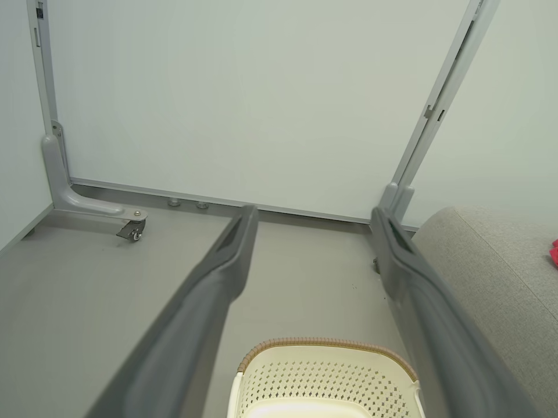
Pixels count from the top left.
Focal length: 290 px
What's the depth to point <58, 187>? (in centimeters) approximately 70.0 centimeters
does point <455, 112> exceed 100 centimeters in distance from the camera no
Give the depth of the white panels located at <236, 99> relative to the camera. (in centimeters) approximately 74.0 centimeters
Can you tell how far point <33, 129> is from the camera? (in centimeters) approximately 60.5 centimeters
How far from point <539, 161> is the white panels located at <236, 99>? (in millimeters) approximately 1028 millimeters
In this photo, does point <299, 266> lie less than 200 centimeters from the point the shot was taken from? yes
